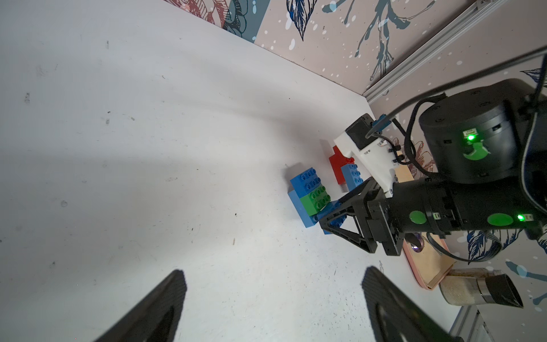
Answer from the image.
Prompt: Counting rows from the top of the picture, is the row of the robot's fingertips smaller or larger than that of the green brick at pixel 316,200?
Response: larger

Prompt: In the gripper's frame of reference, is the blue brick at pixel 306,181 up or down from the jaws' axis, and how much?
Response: 7.6 cm down

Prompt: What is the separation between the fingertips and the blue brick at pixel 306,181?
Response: 23.5 cm

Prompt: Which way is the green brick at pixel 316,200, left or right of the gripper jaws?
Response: right

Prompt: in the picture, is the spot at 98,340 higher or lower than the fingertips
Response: lower

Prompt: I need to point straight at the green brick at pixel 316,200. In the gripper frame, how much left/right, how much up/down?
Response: 7.2 cm right / 9.8 cm down

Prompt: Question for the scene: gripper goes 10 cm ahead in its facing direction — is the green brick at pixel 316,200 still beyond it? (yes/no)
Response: yes

